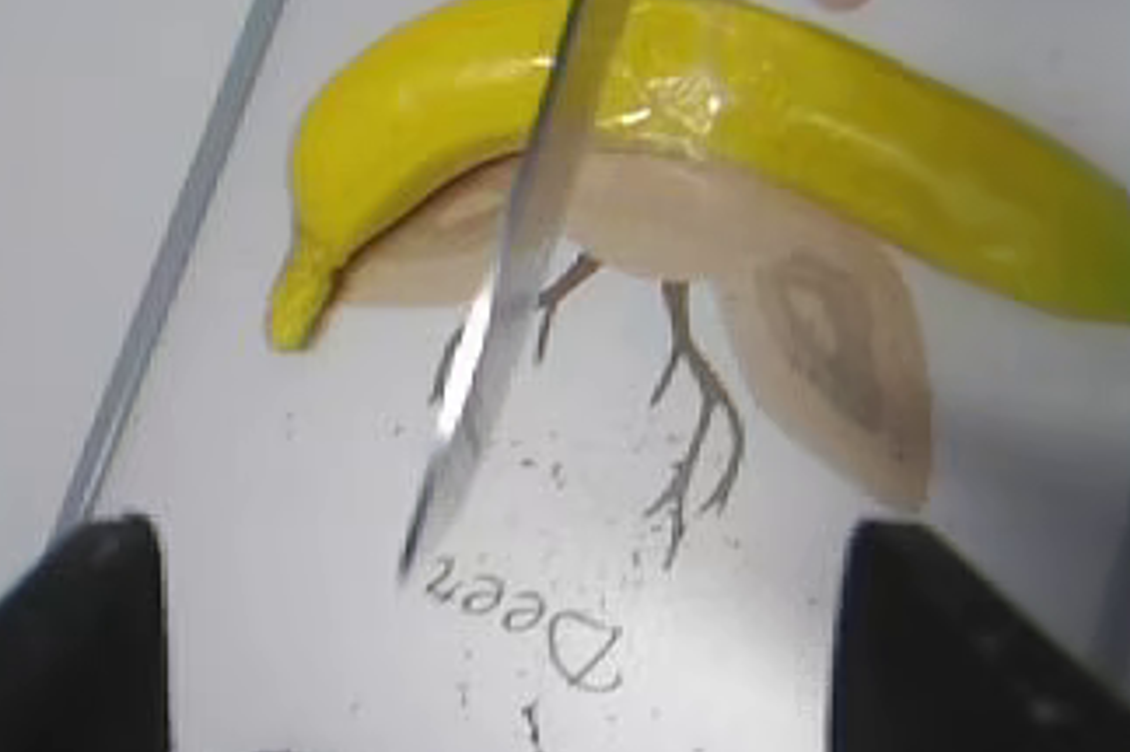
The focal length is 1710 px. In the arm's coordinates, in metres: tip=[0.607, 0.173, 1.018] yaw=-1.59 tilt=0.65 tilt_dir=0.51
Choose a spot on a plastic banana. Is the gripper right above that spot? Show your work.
Plastic banana: pixel (746, 85)
Where the gripper would land: (914, 581)
Gap right in the image ≈ -0.026 m
Gap up in the image ≈ 0.098 m
Image right, in the arm's axes = (cos(yaw), sin(yaw)) = (cos(-1.59), sin(-1.59)) = (-0.019, -1.000)
Image up, in the arm's axes = (-sin(yaw), cos(yaw)) = (1.000, -0.019)
Move = gap right × image right + gap up × image up = -0.026 × (-0.019, -1.000) + 0.098 × (1.000, -0.019) = (0.098, 0.024) m
New position = tip + move = (0.607, 0.173) + (0.098, 0.024) = (0.705, 0.197) m
Length of the move = √(0.098² + 0.024²) = 0.101 m
Lined up (within 0.02 m)? 0.101 ≥ 0.02, so no
